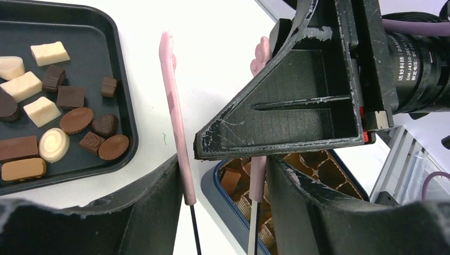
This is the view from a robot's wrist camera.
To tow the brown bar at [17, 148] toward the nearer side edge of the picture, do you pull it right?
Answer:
no
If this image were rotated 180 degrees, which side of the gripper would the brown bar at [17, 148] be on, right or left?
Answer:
right
